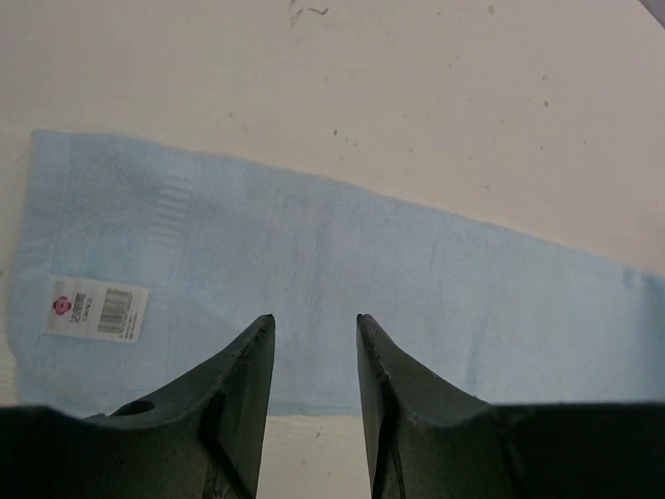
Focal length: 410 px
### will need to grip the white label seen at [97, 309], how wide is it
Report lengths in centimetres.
3.3 centimetres

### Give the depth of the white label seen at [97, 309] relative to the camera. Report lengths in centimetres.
23.0 centimetres

